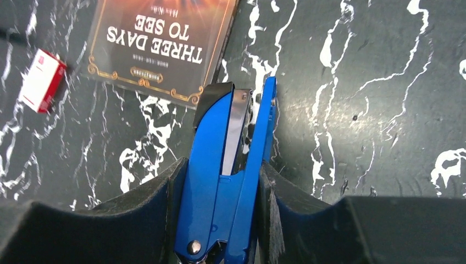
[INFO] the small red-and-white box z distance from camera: 28.8 cm.
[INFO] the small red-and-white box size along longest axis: 7.0 cm.
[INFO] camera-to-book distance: 24.1 cm.
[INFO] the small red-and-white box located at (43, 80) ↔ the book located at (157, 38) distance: 16.6 cm.
